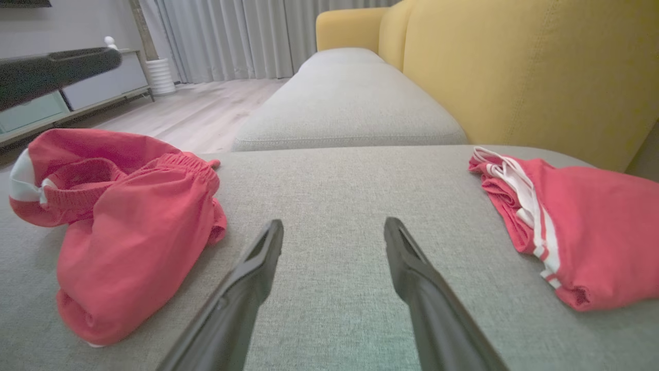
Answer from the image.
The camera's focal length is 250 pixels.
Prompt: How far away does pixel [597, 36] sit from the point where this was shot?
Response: 0.372 m

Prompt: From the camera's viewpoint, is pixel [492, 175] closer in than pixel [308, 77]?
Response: yes

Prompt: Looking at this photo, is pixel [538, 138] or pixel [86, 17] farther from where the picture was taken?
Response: pixel [86, 17]

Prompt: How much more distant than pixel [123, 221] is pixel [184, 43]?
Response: 3.049 m

